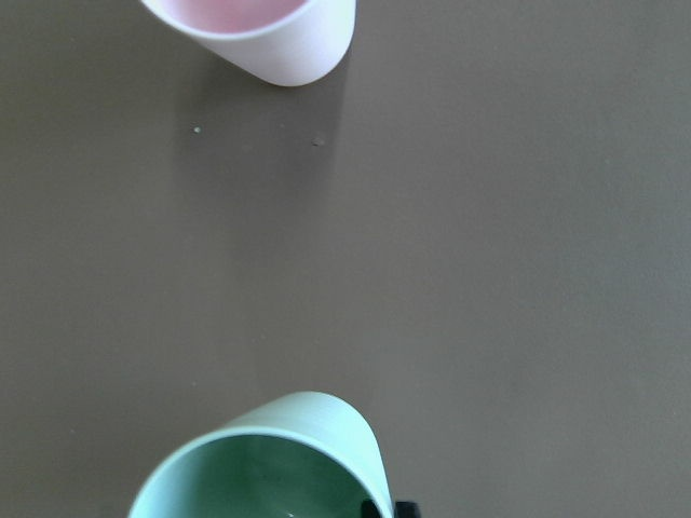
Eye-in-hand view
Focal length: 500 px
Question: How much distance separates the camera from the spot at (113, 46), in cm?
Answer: About 24.1 cm

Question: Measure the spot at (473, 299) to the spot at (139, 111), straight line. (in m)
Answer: About 0.181 m

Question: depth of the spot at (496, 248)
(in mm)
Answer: About 223 mm

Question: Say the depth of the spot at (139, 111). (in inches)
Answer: About 9.5 in

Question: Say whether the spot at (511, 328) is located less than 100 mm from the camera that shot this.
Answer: No

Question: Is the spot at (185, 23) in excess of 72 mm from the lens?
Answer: Yes

